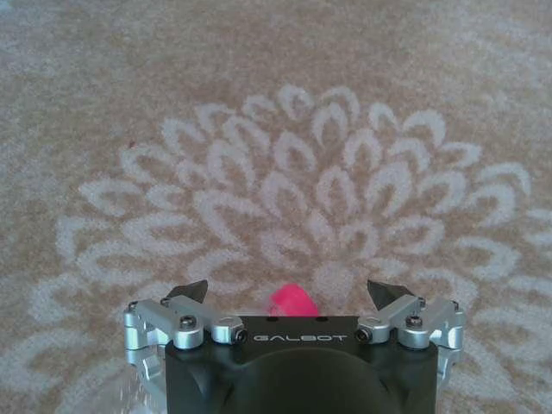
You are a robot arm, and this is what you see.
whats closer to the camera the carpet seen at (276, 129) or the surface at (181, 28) the carpet seen at (276, 129)
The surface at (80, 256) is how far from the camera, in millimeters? approximately 252mm
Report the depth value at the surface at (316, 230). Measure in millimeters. approximately 276mm
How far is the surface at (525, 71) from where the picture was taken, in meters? approximately 0.417m
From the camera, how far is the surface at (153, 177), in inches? approximately 11.6in
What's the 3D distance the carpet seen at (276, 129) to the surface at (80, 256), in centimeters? approximately 20.5cm
